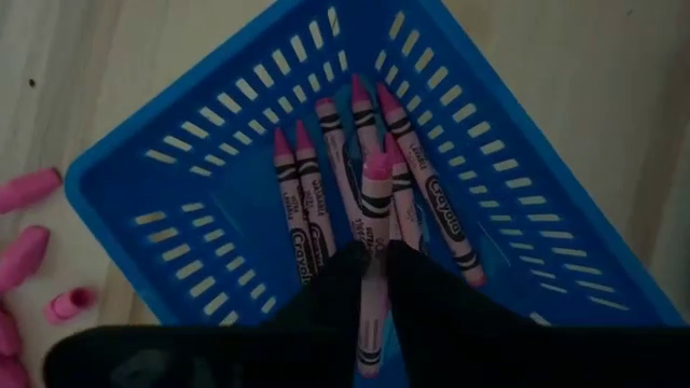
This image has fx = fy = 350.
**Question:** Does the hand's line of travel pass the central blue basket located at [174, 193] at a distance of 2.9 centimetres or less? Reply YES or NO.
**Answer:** NO

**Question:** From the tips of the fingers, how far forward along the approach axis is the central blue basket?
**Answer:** 1.9 centimetres

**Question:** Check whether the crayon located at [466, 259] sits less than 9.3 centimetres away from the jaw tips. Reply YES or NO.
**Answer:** YES

